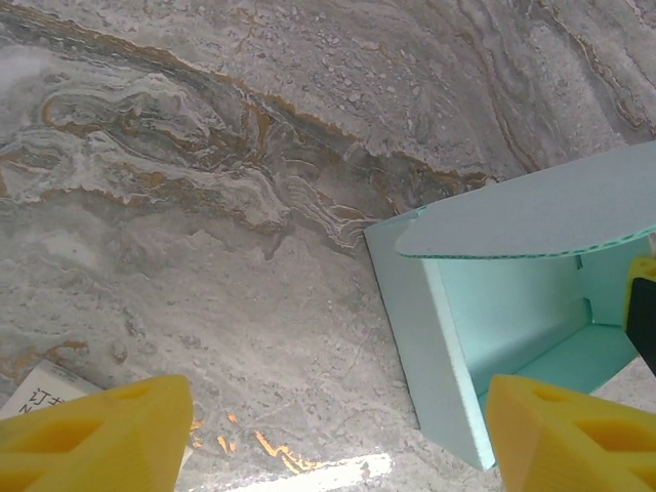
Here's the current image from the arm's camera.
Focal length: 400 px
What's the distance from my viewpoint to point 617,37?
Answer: about 30.1 cm
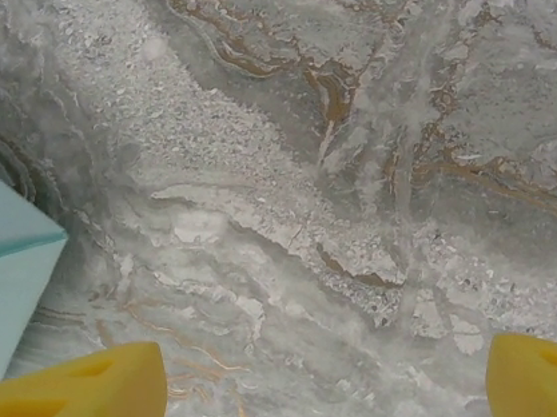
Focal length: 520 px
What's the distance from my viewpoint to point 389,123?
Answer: about 23.3 cm
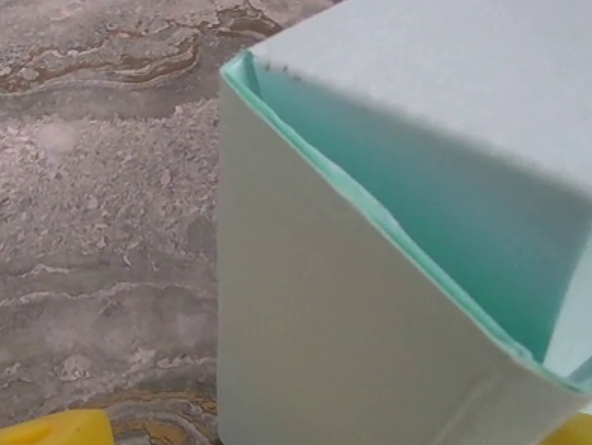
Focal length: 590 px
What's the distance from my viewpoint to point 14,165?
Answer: about 17.0 cm
